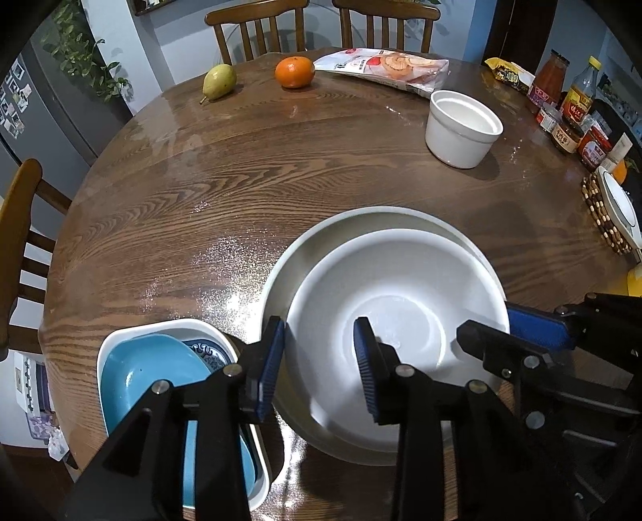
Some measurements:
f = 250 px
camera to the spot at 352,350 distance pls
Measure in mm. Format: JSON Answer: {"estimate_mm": 130}
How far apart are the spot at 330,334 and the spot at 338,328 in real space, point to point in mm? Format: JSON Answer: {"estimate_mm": 6}
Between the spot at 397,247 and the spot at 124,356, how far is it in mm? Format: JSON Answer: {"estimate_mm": 211}
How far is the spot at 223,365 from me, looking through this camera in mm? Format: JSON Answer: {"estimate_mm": 147}
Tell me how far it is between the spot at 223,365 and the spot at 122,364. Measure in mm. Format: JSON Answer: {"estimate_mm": 93}
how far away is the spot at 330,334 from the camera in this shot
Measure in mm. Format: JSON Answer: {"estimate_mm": 130}
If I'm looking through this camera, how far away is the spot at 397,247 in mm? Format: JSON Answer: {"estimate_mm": 127}
